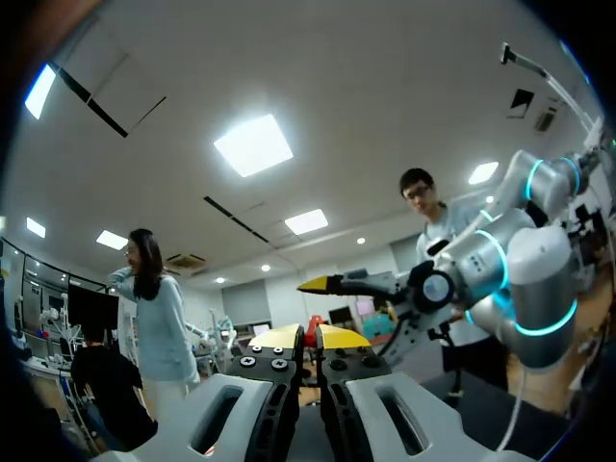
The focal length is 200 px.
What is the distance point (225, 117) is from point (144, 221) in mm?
1973

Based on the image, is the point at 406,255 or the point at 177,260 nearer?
the point at 177,260

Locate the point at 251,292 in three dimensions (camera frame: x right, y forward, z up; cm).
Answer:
(-167.9, 533.8, -149.7)

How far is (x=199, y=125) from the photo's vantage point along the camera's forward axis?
1.329 meters

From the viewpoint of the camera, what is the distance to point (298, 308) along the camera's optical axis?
16.322 ft

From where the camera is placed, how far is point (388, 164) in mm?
2462

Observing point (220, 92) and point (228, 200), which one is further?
point (228, 200)

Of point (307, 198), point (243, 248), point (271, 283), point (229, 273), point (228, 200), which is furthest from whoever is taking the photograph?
point (271, 283)

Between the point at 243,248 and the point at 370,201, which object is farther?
the point at 243,248

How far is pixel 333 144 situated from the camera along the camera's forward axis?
78.01 inches

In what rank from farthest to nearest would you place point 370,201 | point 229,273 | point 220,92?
point 229,273 > point 370,201 > point 220,92

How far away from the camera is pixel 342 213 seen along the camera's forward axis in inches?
135.76

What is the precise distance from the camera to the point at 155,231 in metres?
2.426

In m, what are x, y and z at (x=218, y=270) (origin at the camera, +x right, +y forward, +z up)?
(-2.191, 4.342, -0.765)

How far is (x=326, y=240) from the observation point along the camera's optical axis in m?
4.127

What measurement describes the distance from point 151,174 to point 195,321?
4.325m

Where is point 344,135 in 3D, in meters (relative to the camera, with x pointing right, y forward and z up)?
(0.322, 1.881, 1.049)

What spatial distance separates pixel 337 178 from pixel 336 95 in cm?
120.9

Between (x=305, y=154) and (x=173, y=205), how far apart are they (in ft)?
5.666

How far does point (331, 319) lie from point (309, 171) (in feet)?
11.437

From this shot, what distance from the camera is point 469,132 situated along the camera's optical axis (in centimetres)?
195.0

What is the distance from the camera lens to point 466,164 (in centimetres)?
269.1

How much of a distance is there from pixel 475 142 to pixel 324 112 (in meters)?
2.549
